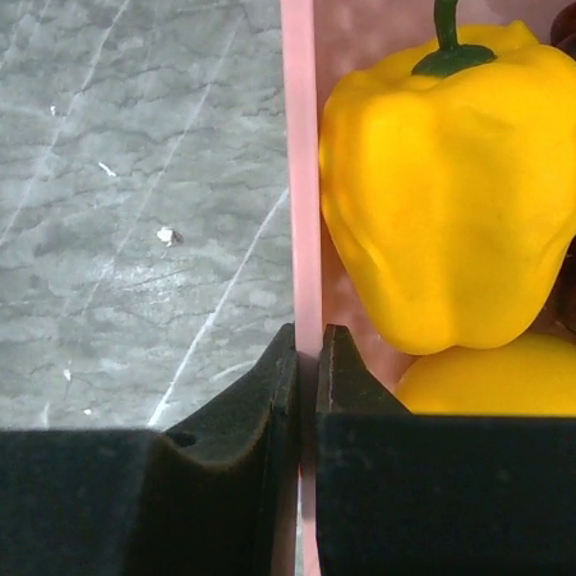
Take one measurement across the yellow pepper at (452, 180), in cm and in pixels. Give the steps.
Actual size ≈ 6.7 cm
Opposite edges: (326, 104), (566, 250)
Apparent size = √((566 - 326)² + (250 - 104)²) = 281 px
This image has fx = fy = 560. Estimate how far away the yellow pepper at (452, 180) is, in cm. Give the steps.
Distance from the camera = focal length · actual size / apparent size = 560 · 6.7 / 281 = 13.4 cm
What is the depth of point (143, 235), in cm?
19.5
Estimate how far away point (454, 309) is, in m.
0.142
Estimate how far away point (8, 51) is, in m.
0.173
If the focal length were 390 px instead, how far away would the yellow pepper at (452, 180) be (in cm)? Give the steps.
Distance from the camera = focal length · actual size / apparent size = 390 · 6.7 / 281 = 9.3 cm
